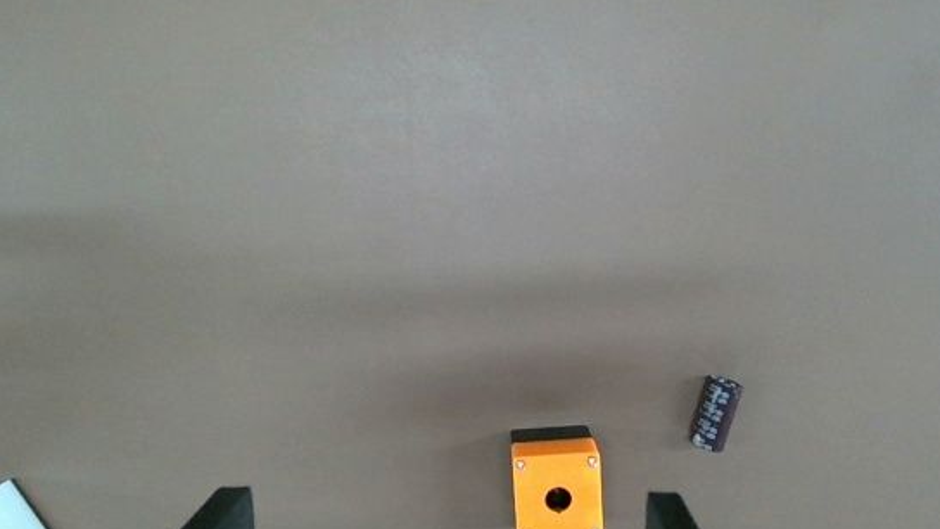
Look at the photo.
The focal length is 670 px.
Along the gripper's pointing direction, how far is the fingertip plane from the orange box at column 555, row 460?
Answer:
It's 37.0 cm.
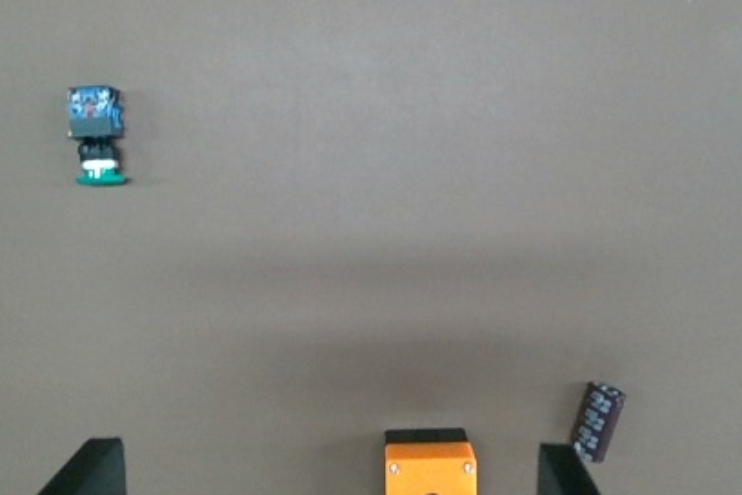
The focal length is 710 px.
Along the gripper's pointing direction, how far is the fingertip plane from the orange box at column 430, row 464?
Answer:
It's 37.5 cm.
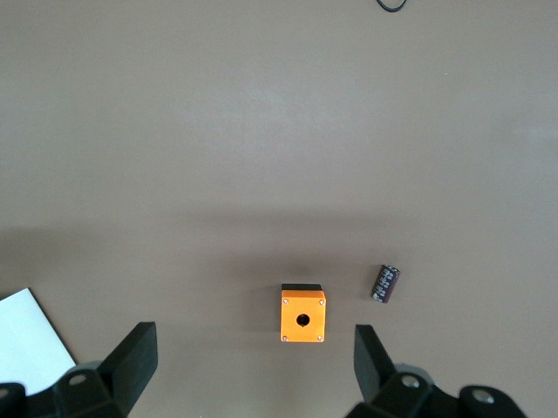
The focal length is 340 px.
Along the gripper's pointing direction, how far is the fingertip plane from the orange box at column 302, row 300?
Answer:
It's 37.2 cm.
